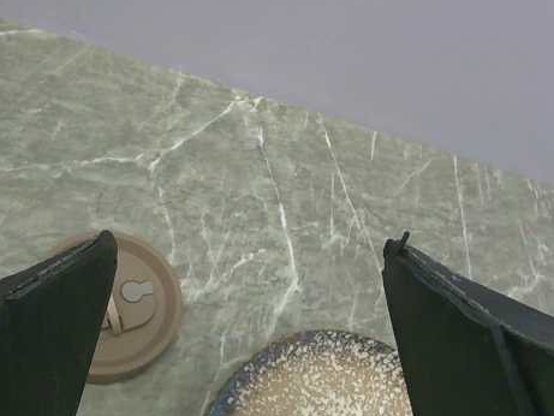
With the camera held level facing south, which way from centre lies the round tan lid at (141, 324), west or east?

east

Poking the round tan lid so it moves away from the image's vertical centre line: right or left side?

right

